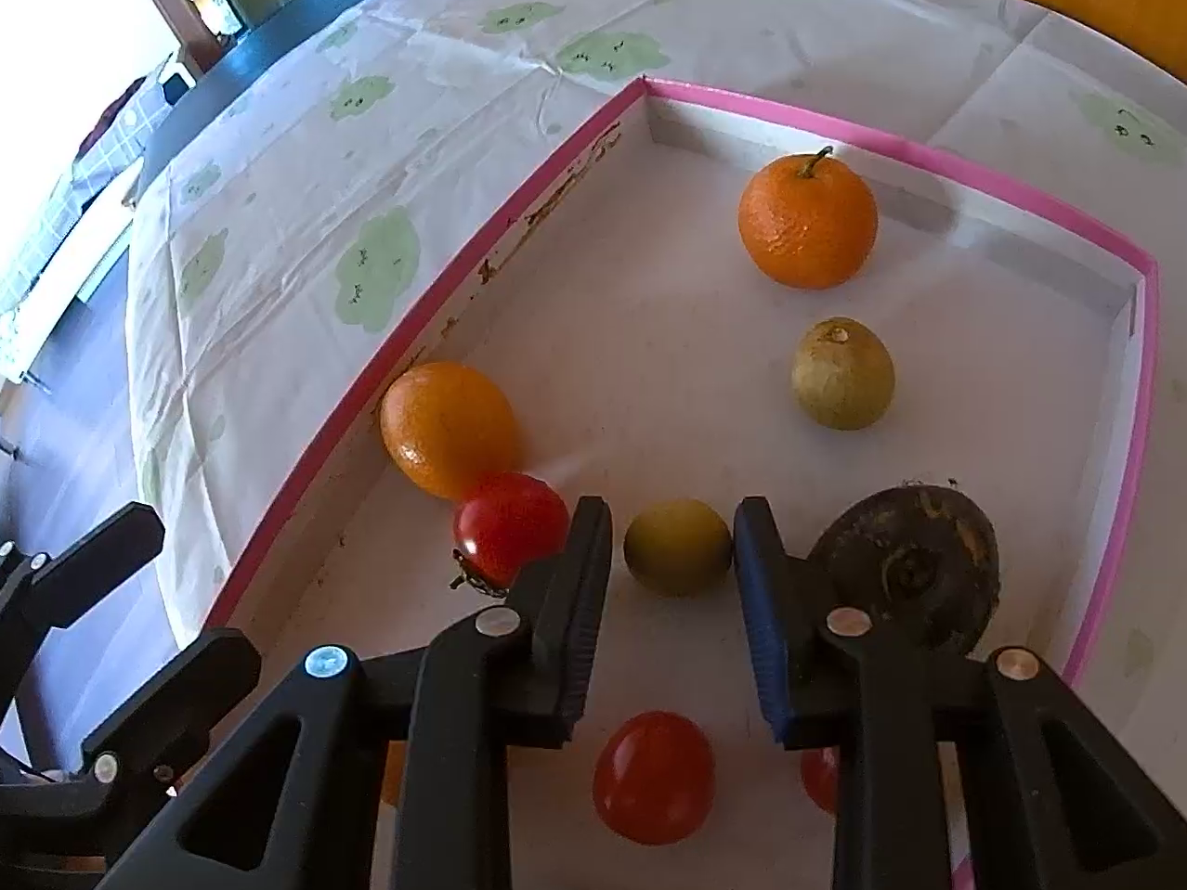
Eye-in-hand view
The direct distance between the dark fruit at pixel [912, 566] and the stemmed orange at pixel [806, 219] works out to 9.0 cm.
The estimated distance from the calyx at pixel [476, 580] to the small yellow-green fruit at pixel [678, 546] is 5.0 cm.
Seen from the camera, the pale green fruit at pixel [841, 375] lies at a depth of 13.1 cm.
A grasp on the pale green fruit at pixel [841, 375] requires a jaw opening of about 2.7 cm.
